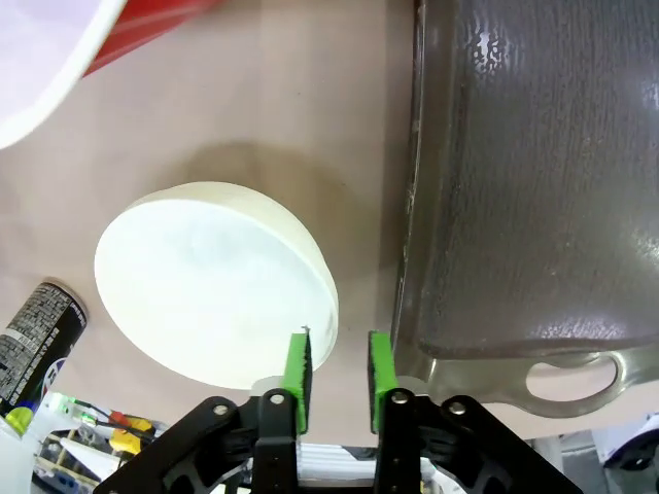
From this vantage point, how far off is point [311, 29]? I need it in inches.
5.0 in
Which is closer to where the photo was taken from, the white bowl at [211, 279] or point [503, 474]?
Point [503, 474]
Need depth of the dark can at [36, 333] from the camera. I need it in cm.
19.1 cm
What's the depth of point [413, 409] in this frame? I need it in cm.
9.5 cm
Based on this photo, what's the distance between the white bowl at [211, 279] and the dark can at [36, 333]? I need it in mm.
148 mm
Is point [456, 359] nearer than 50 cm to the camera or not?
Yes
